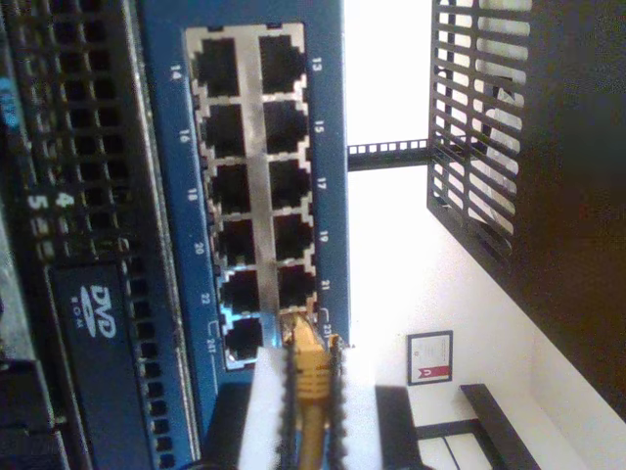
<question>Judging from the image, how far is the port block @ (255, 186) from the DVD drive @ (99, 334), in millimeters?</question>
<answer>51 mm</answer>
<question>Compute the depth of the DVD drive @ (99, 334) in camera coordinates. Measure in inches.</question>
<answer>5.5 in</answer>
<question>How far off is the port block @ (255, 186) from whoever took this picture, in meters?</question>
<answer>0.145 m</answer>
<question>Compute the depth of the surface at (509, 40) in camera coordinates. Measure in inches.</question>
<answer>15.5 in</answer>
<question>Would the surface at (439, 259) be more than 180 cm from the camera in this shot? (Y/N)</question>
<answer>Y</answer>
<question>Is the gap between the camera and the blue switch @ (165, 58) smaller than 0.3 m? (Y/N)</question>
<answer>Y</answer>
